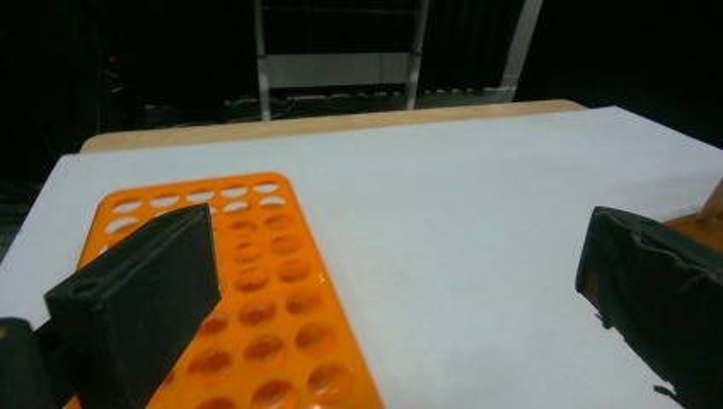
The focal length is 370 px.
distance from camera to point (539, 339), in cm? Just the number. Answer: 23.4
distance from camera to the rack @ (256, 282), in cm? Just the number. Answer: 19.6
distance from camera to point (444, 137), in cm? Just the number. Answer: 48.1
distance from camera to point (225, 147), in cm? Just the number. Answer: 41.5
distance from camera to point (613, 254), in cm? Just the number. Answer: 7.7
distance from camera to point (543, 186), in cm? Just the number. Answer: 39.5
